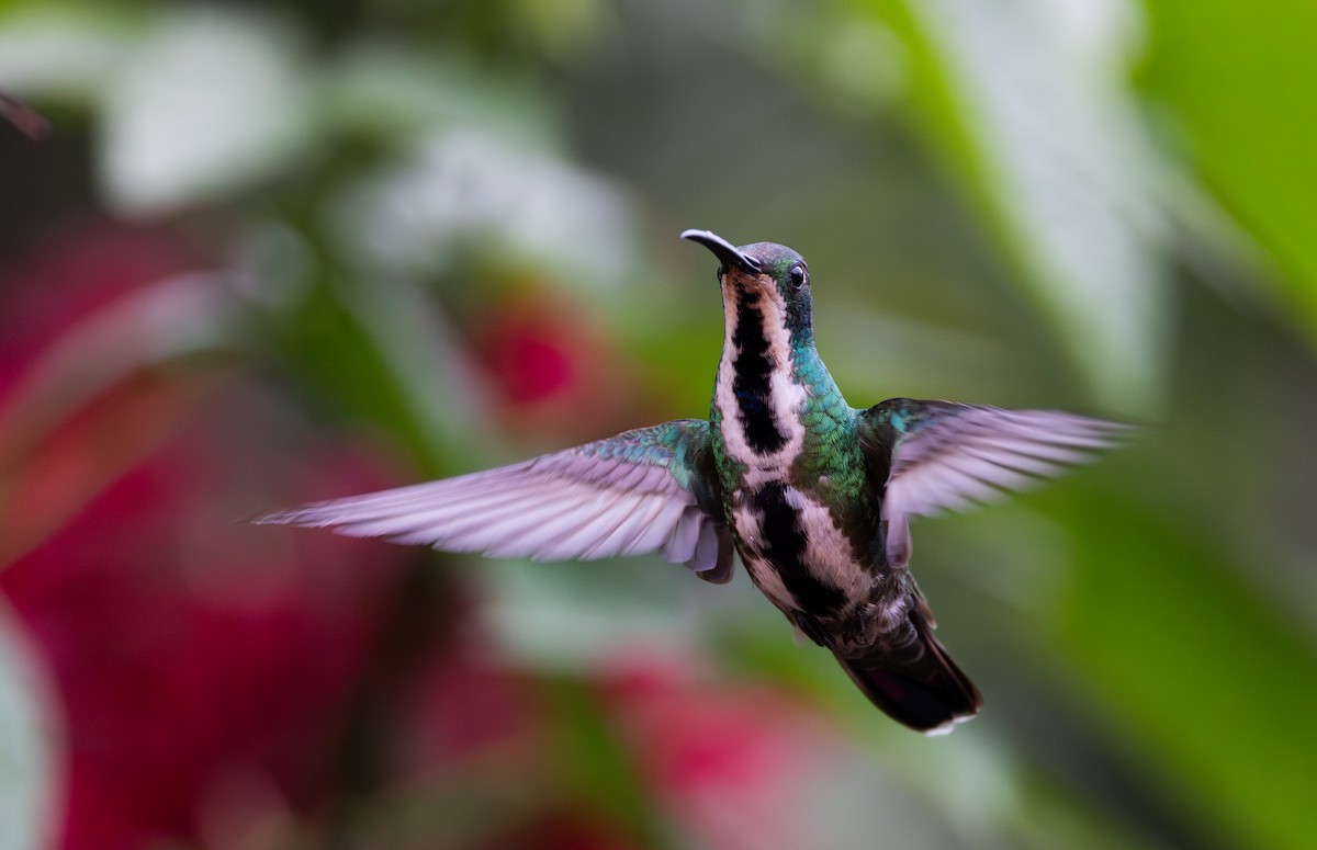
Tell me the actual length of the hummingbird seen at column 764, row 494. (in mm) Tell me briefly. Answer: 142 millimetres, roughly.
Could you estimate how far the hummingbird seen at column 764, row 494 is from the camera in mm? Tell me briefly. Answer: I'd estimate 359 millimetres.
